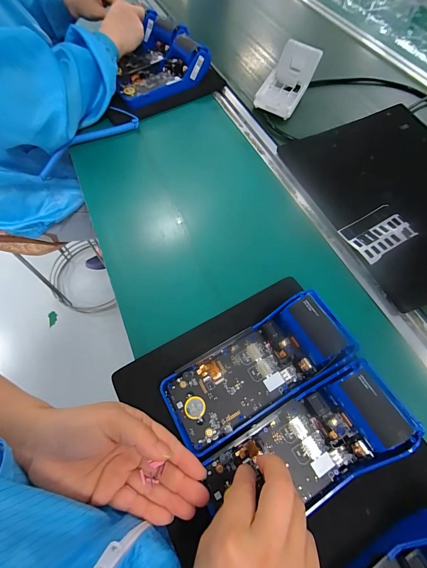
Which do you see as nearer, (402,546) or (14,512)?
(14,512)

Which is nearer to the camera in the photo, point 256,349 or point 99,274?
point 256,349

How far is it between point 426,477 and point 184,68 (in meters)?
0.709

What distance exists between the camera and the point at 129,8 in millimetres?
523

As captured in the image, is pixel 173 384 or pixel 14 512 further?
pixel 173 384

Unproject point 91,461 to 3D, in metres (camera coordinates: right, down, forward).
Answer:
(-0.102, 0.149, 0.225)

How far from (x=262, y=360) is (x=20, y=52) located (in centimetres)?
51.5

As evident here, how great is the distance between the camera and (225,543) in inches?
6.58

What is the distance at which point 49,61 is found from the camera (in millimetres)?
406

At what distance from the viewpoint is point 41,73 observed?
0.397m

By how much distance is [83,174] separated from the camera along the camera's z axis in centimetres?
50.8

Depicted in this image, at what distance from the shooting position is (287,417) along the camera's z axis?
10.40 inches

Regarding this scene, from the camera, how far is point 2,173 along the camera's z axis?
50.3 cm

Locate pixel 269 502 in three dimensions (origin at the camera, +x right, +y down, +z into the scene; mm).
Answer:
(38, 147, 180)

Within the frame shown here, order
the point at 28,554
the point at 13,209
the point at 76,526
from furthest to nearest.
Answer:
the point at 13,209 → the point at 76,526 → the point at 28,554

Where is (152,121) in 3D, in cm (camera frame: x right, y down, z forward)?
(-11.4, -30.6, 51.1)

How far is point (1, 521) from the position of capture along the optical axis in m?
0.161

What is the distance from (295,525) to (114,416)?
0.153 m

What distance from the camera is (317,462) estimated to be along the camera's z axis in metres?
0.247

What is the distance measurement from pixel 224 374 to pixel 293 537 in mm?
135

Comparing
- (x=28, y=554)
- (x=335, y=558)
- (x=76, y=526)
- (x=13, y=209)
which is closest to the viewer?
(x=28, y=554)

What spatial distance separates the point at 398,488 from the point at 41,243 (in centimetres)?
80.4

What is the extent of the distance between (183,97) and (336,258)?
445 mm
